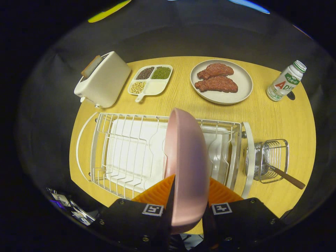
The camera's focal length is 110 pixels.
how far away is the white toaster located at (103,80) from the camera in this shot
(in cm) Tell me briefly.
The white toaster located at (103,80) is at a depth of 32.0 centimetres.
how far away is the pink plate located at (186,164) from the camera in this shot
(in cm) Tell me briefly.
The pink plate located at (186,164) is at a depth of 8.2 centimetres.
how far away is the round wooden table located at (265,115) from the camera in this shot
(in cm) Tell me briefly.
The round wooden table located at (265,115) is at a depth of 24.5 centimetres.
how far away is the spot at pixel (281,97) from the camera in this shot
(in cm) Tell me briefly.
The spot at pixel (281,97) is at a depth of 20.8 centimetres.
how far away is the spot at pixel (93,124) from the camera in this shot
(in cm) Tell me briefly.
The spot at pixel (93,124) is at a depth of 44.4 centimetres.
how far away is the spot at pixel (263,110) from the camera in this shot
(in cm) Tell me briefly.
The spot at pixel (263,110) is at a depth of 25.0 centimetres.
